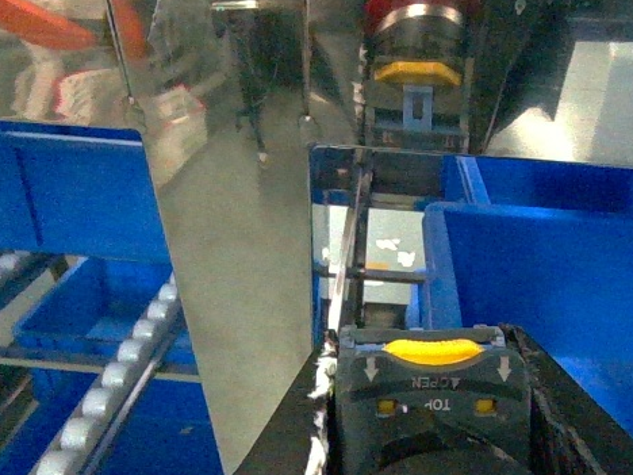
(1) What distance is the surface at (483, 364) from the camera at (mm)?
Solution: about 79 mm
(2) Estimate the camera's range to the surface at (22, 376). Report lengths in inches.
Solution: about 39.5 in
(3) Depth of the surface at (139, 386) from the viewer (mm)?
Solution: about 578 mm
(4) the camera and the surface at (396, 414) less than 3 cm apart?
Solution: no
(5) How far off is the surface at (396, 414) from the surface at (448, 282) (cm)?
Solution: about 33.6 cm
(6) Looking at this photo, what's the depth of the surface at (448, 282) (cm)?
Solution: about 40.1 cm
